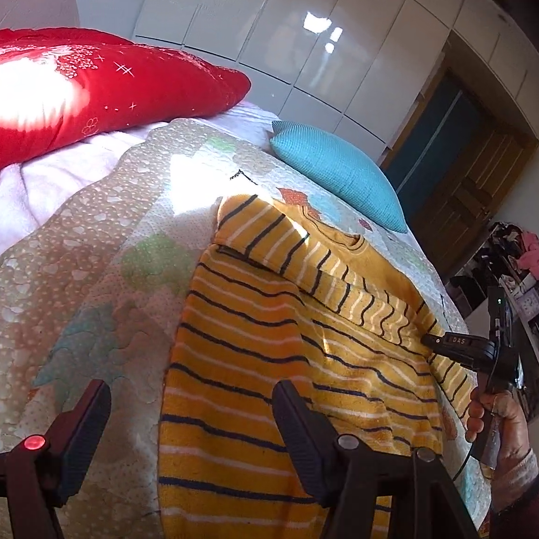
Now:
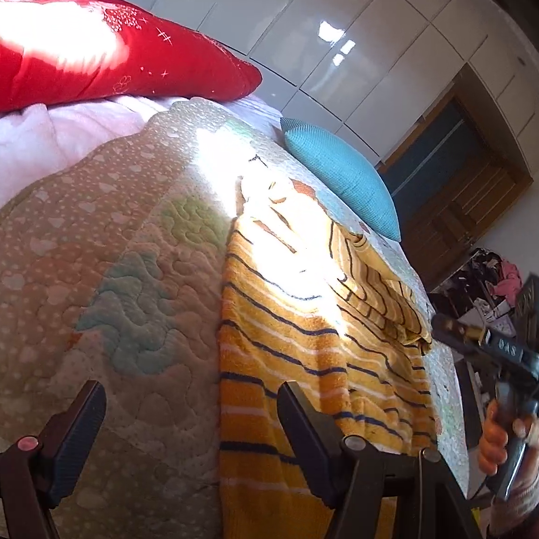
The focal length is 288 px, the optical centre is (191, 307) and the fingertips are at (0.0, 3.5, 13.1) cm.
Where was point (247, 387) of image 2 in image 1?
[185, 428]
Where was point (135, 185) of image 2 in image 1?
[98, 235]
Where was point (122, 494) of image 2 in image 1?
[80, 515]
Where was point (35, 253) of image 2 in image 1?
[5, 320]
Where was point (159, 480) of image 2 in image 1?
[107, 505]
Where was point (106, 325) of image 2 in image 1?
[58, 380]
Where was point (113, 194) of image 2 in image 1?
[76, 250]
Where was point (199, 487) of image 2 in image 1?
[145, 513]
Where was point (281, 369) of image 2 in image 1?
[235, 404]
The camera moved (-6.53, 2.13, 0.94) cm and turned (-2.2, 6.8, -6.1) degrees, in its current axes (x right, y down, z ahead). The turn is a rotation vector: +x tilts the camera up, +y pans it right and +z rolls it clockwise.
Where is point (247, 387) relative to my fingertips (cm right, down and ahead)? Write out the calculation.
Same point in image 1: (185, 428)
Lens distortion: small
With the camera's turn undone = (185, 428) rotated by (2.2, -6.8, 6.1) degrees = (139, 413)
Disparity in x = 139 - 247 = -108 px
Pixels from centre = 139 - 191 = -52 px
Depth = (focal length · move right - pixels from centre · move ahead) / disparity = (288 · (-6.53) - (-52) · 0.94) / (-108) = (-1880.64 - (-48.88)) / (-108) = -1831.76 / (-108) = 17.0 cm
Right of the camera ≈ 3.4 cm
Down from the camera ≈ 4.9 cm
From the fingertips = (right, down, depth) - fingertips = (3.4, 4.9, 17.0) - (0.0, 3.5, 13.1) = (3.4, 1.4, 3.9) cm
Would closing now pinch that exact spot? no
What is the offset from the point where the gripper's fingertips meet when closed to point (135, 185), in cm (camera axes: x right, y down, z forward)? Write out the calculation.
Same point in image 1: (98, 235)
Lens distortion: small
With the camera's turn undone = (98, 235) rotated by (2.2, -6.8, 6.1) degrees = (67, 208)
Disparity in x = 67 - 135 = -68 px
Pixels from centre = 67 - 191 = -124 px
Depth = (focal length · move right - pixels from centre · move ahead) / disparity = (288 · (-6.53) - (-124) · 0.94) / (-68) = (-1880.64 - (-116.56)) / (-68) = -1764.08 / (-68) = 25.9 cm
Right of the camera ≈ -5.4 cm
Down from the camera ≈ -11.9 cm
From the fingertips = (right, down, depth) - fingertips = (-5.4, -11.9, 25.9) - (0.0, 3.5, 13.1) = (-5.4, -15.4, 12.8) cm
Would closing now pinch that exact spot? no
